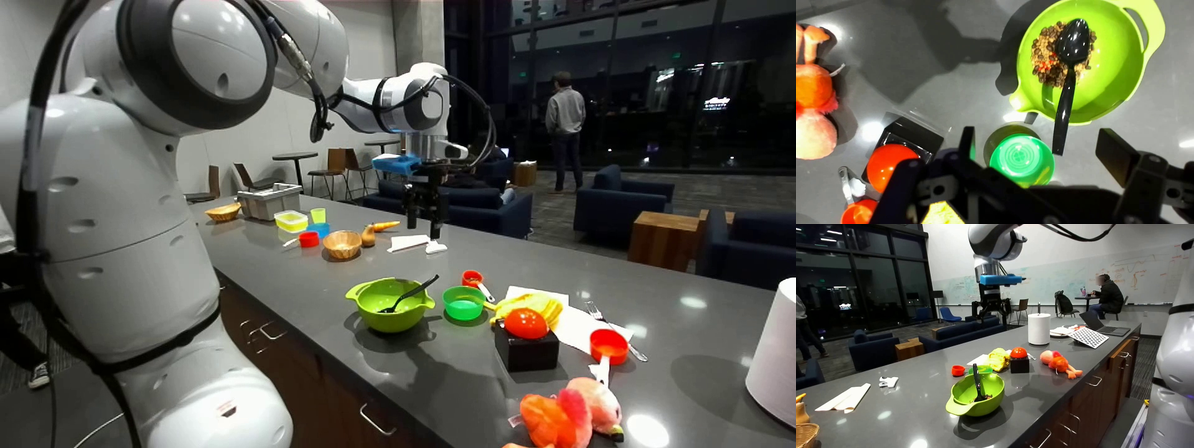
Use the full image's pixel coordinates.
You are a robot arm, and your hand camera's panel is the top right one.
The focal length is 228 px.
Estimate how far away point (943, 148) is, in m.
0.46
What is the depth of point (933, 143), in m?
0.41
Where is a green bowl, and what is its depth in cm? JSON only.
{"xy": [1119, 71], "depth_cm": 38.4}
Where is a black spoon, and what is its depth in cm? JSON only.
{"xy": [1069, 87], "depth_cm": 34.9}
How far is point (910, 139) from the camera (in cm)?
38.8
